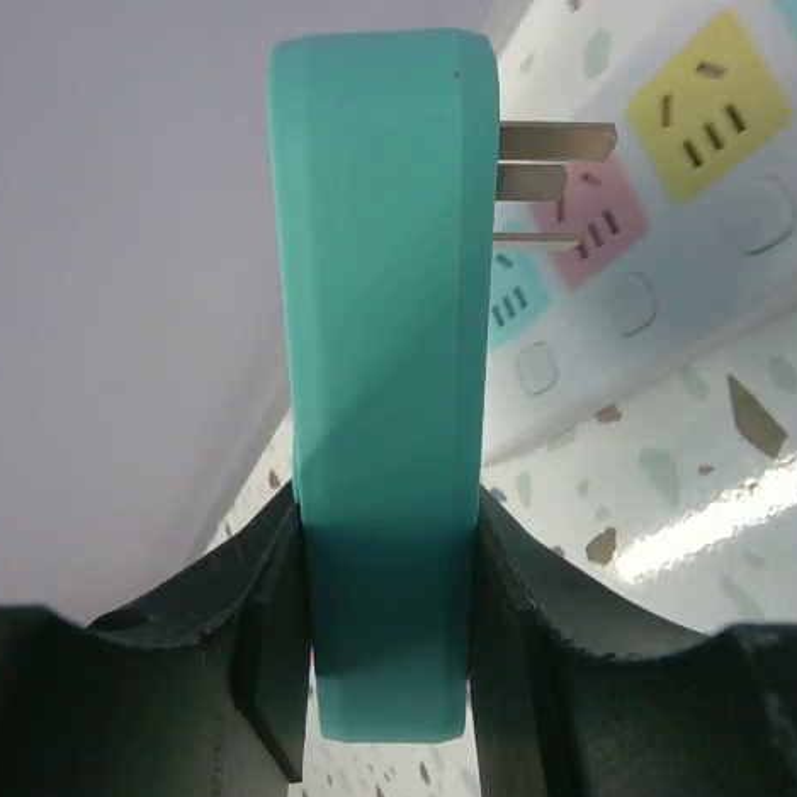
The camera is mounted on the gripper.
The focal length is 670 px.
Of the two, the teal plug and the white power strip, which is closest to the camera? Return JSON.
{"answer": "teal plug"}
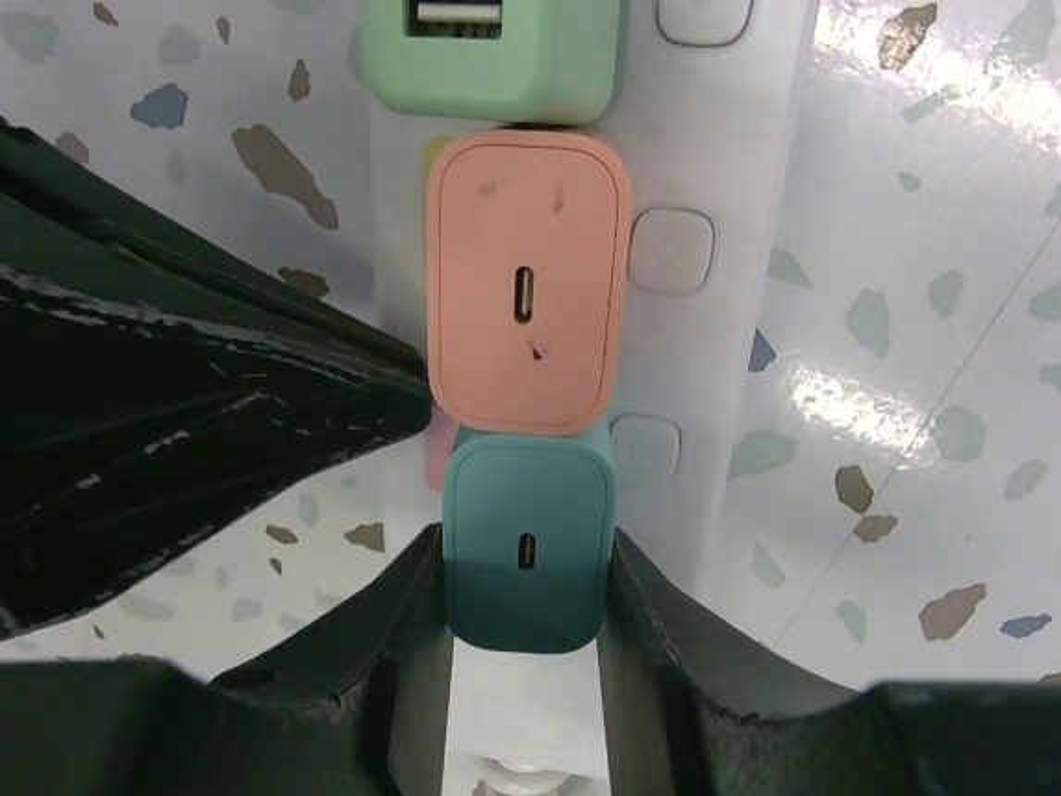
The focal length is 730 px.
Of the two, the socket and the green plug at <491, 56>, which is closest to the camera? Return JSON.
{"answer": "green plug"}
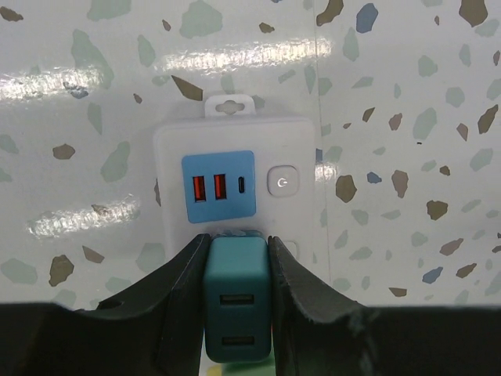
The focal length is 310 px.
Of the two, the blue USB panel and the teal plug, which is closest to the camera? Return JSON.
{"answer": "teal plug"}
